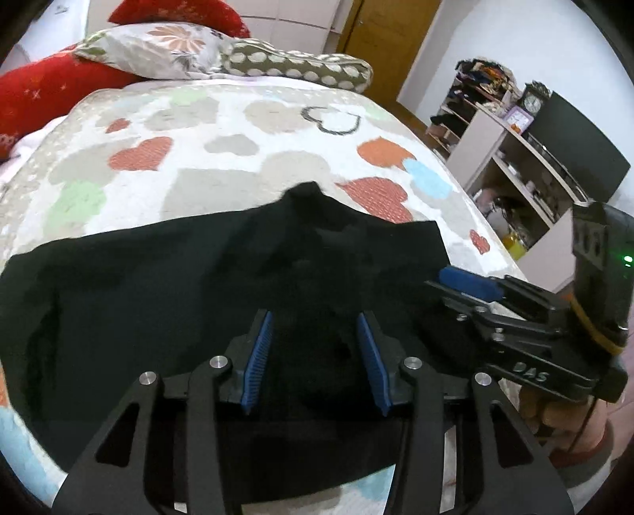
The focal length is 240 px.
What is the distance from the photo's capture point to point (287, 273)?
16.4 cm

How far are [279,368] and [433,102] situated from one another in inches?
117.67

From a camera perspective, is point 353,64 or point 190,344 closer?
point 190,344

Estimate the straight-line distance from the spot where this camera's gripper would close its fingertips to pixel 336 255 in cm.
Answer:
6.2

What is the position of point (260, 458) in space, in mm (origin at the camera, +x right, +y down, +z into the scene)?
(-28, 105, 95)

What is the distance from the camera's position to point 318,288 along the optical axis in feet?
0.527

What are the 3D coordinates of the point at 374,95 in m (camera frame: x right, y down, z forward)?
(0.754, -2.034, 2.471)

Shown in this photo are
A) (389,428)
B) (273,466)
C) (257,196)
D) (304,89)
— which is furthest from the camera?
(304,89)

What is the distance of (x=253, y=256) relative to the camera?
0.165 meters

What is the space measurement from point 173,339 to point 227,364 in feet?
0.226

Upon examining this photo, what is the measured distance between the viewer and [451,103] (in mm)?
1577

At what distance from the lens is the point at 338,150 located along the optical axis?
1.061ft

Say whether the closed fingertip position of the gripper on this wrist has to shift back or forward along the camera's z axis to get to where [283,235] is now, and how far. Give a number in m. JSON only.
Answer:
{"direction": "forward", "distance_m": 0.048}

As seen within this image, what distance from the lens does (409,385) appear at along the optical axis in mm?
68

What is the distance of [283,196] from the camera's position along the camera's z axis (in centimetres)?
19.0

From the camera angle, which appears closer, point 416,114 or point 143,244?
point 143,244

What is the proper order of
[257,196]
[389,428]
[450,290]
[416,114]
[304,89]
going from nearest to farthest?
[389,428], [450,290], [257,196], [304,89], [416,114]

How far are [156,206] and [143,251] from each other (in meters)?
0.074

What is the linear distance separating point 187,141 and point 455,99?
2.268 meters

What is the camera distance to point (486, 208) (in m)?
1.256

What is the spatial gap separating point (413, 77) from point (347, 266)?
3293 mm

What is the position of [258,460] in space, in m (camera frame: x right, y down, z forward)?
(-0.029, 0.106, 0.095)

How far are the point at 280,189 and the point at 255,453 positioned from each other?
8.97 inches

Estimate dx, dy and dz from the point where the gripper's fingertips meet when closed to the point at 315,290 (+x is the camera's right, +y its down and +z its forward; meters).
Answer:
(0.001, -0.014, 0.029)

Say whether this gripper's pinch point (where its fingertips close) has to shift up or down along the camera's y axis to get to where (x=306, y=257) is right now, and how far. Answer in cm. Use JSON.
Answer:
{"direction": "up", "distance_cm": 3.6}

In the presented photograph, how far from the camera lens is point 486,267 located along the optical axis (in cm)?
26.7

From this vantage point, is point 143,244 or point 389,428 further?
point 143,244
